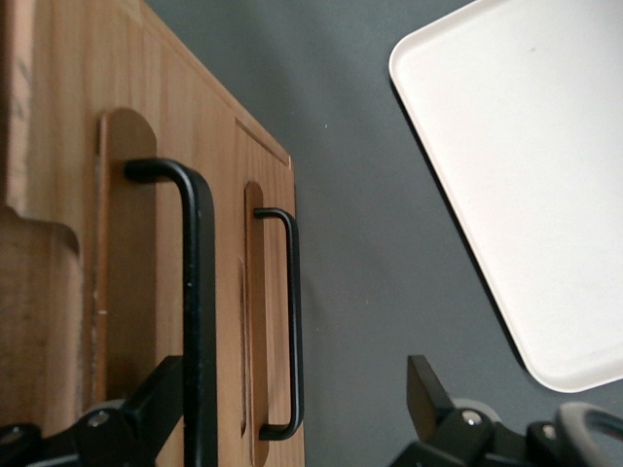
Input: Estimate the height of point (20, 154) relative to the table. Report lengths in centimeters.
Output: About 32.0 centimeters.
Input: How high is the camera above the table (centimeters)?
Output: About 40.1 centimeters.
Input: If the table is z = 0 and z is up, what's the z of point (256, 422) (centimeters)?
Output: About 14.2 centimeters.
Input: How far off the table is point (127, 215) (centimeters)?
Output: About 28.2 centimeters.
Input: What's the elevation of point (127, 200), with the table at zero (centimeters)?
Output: About 28.2 centimeters.
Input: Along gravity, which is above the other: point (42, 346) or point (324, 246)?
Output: Point (42, 346).
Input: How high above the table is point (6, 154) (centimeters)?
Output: About 32.1 centimeters.
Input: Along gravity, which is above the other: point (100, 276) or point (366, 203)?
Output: Point (100, 276).
